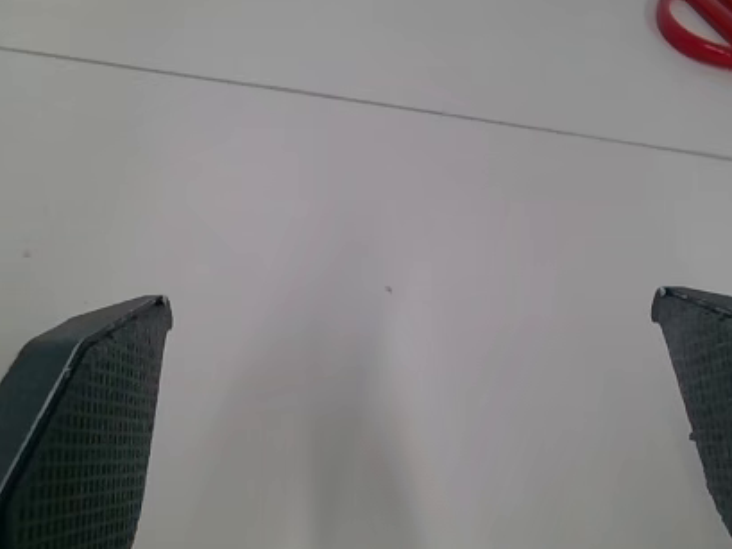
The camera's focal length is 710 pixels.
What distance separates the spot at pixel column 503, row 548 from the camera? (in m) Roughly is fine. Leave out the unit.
0.16
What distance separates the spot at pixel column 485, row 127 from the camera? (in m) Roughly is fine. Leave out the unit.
0.28
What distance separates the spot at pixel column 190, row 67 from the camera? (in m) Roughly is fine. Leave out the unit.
0.28
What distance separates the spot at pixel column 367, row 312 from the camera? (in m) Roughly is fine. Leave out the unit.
0.20
